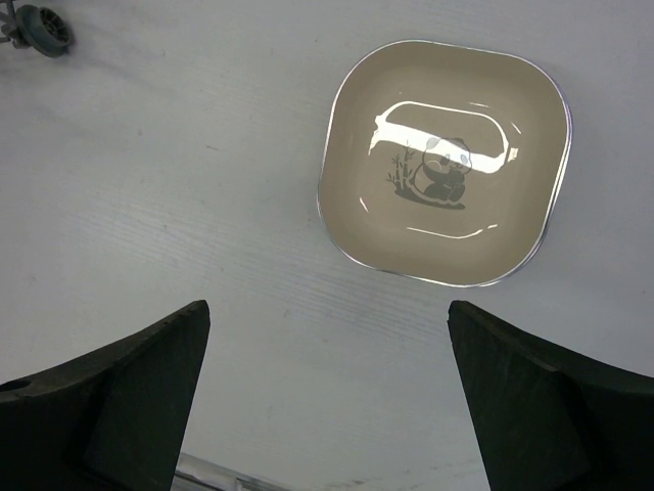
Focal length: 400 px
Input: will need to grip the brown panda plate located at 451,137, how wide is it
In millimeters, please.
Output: Best guess: 146 mm.
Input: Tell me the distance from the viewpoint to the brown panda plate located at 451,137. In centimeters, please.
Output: Approximately 27.7 cm.
